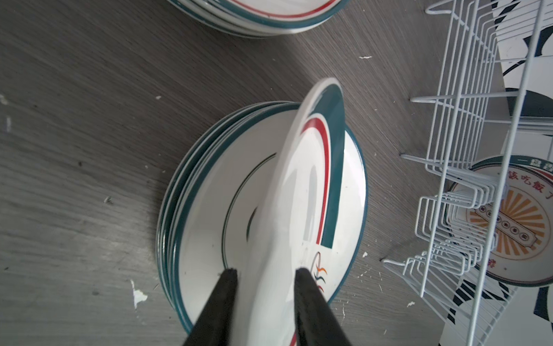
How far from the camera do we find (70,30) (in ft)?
0.35

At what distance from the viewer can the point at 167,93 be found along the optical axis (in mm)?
140

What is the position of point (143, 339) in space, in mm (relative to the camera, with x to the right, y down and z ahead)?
(-94, 108, 166)

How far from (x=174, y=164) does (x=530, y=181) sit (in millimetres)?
504

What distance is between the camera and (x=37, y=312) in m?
0.12

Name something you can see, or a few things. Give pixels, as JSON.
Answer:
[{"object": "green-rimmed plate", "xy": [304, 185]}]

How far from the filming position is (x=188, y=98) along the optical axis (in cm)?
14.8

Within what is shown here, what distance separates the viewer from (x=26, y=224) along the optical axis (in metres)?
0.11

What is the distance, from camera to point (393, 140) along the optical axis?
324mm

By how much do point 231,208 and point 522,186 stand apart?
475 mm

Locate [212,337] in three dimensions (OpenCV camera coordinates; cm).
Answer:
(-1.7, 4.1, 6.5)

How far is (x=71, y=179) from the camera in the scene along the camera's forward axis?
0.395 ft

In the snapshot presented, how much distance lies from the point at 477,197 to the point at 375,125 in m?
0.16

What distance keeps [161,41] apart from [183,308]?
14.6 cm

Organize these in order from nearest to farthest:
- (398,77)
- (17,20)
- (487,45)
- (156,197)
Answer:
(17,20), (156,197), (398,77), (487,45)

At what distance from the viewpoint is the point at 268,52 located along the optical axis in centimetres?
17.8

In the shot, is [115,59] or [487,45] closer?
[115,59]

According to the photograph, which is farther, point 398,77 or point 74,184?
point 398,77
